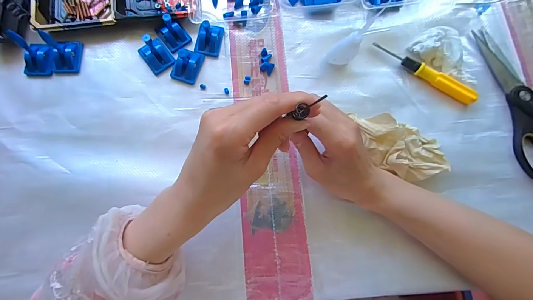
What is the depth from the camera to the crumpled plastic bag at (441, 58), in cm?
36.8
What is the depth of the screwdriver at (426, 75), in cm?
36.4
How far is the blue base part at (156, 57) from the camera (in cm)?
35.8
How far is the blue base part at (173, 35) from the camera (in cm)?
36.6
